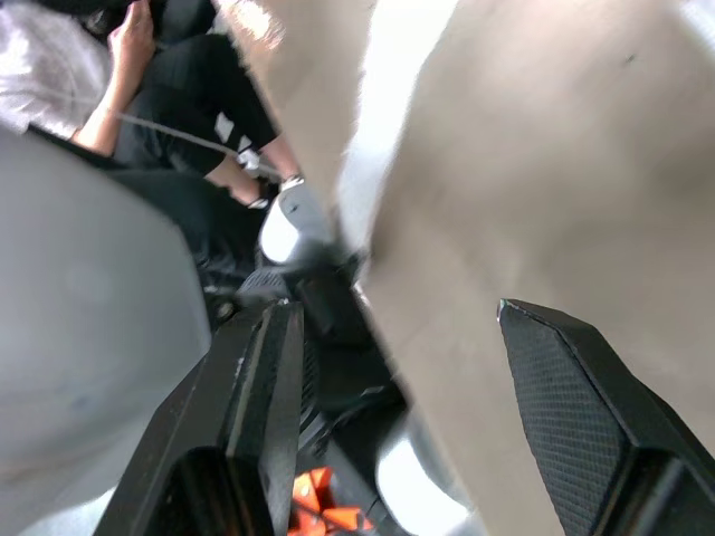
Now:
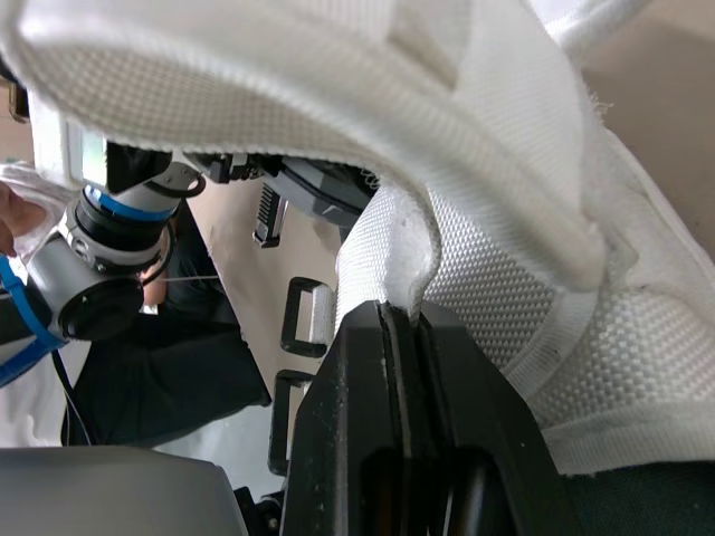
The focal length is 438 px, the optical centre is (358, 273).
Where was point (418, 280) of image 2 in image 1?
moved
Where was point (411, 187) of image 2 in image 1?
moved
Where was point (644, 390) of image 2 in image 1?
out of view
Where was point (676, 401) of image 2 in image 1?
out of view
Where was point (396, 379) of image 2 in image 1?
on the gripper
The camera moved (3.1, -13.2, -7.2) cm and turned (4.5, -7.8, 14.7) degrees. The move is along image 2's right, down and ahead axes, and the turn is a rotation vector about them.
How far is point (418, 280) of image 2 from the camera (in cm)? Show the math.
Same point in image 1: it moved, so can't triangulate
Depth by eye ≈ 8.3 cm
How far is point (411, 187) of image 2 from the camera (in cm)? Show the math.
Same point in image 1: it moved, so can't triangulate
Depth by eye ≈ 7.1 cm
